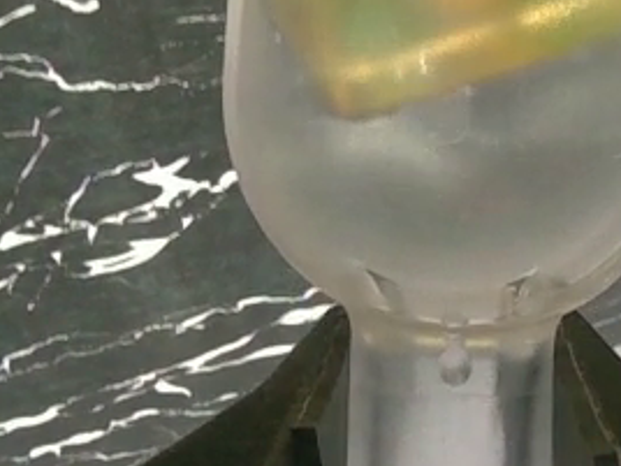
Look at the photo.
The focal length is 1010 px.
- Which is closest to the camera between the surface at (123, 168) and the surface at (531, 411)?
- The surface at (531, 411)
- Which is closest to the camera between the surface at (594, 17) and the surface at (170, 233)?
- The surface at (594, 17)
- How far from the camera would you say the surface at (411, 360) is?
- 11.6 cm
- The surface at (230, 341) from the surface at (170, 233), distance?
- 17.8 cm
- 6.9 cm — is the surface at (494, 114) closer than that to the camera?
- Nope
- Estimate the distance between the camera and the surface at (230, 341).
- 12.4 cm
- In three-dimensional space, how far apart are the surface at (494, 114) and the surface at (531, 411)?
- 3.5 cm
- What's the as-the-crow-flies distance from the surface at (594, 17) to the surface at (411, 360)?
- 4.4 cm
